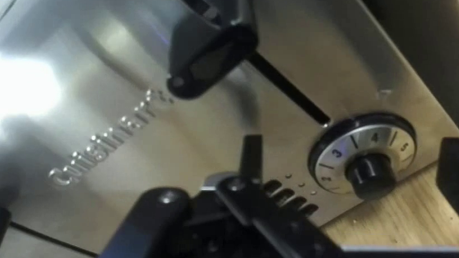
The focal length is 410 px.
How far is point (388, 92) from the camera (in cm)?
16.6
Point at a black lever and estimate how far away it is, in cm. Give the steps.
Pixel: (209, 48)
Edge pixels: (170, 76), (252, 9)
Span in pixels = √((252 - 170)² + (76 - 9)²) = 106 px
Physical span ≈ 2.9 cm
Distance from the camera = focal length × physical span / span in pixels = 410 × 2.9 / 106 = 11.2 cm
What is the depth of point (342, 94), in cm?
16.2
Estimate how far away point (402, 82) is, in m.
0.164
